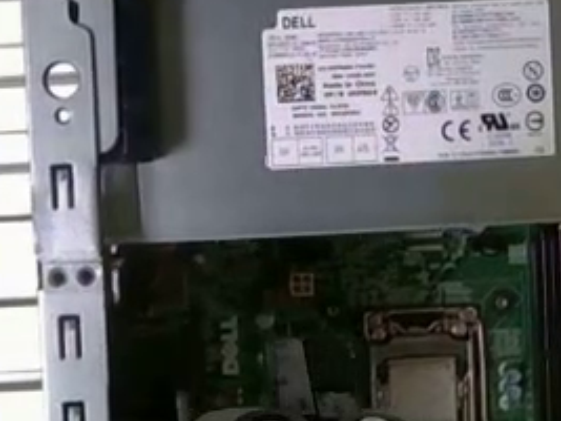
sensor-to-point x=215, y=371 distance: 14.9in
sensor-to-point x=536, y=228 distance: 14.7in
range to point x=95, y=28: 8.0in
point x=251, y=59 observed depth: 8.6in
real distance point x=473, y=316 to point x=337, y=251: 2.6in
point x=337, y=251 distance from lens: 14.7in
